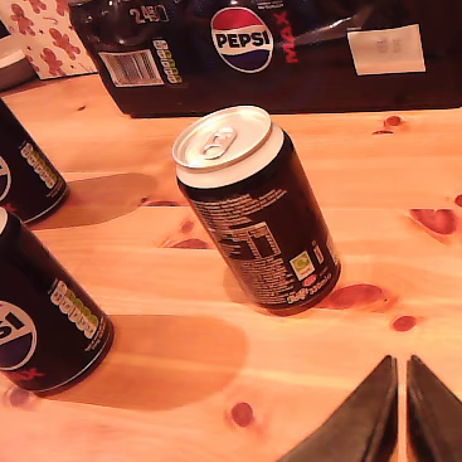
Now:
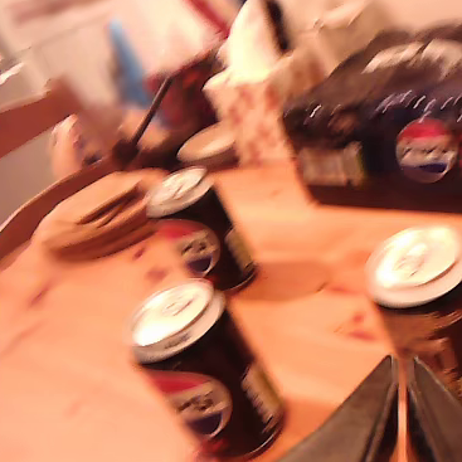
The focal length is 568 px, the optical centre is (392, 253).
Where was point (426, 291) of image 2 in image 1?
[236, 171]
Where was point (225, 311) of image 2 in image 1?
[13, 223]
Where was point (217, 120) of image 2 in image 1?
[6, 31]
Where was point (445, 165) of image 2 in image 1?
[264, 56]
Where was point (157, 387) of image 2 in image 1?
out of view
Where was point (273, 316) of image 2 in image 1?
[90, 237]
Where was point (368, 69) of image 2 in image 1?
out of view
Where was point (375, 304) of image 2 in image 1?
[183, 193]
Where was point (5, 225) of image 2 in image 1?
out of view
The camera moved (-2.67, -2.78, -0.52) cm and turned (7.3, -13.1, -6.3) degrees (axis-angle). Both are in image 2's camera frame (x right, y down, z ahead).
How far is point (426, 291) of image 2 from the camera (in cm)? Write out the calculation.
Match in image 1: (236, 171)
Lens distortion: small
Corrected for the turn = (236, 171) rotated by (-7.3, 13.1, 6.3) degrees = (376, 237)
Shift in y = 237 − 291 = -54 px
Pixels from centre = 237 − 253 = -16 px
Depth = (focal length × move down − pixels from centre × move ahead) / shift = (568 × (-2.78) − (-16) × (-0.52)) / (-54) = (-1579.04 − 8.32) / (-54) = -1587.36 / (-54) = 29.4 cm
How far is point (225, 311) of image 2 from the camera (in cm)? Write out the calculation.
Match in image 1: (13, 223)
Lens distortion: small
Corrected for the turn = (13, 223) rotated by (-7.3, 13.1, 6.3) degrees = (180, 265)
Shift in y = 265 − 311 = -46 px
Pixels from centre = 265 − 253 = 12 px
Depth = (focal length × move down − pixels from centre × move ahead) / shift = (568 × (-2.78) − 12 × (-0.52)) / (-46) = (-1579.04 − (-6.24)) / (-46) = -1572.8 / (-46) = 34.2 cm
